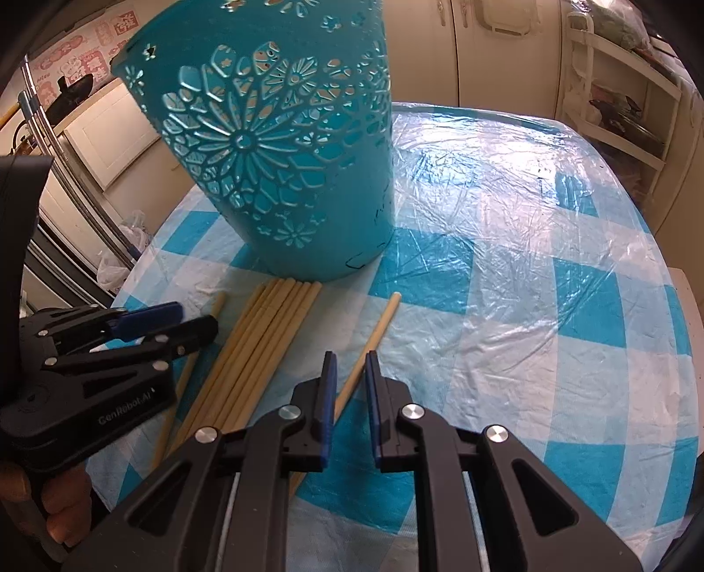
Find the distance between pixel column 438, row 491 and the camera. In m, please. It's roughly 0.048 m from the lens.
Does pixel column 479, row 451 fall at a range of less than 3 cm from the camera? No
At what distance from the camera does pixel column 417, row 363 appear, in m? Around 0.125 m.
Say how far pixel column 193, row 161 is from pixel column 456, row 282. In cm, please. Around 14.4 cm, point to point.
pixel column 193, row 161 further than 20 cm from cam No
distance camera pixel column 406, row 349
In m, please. Depth: 0.130 m.
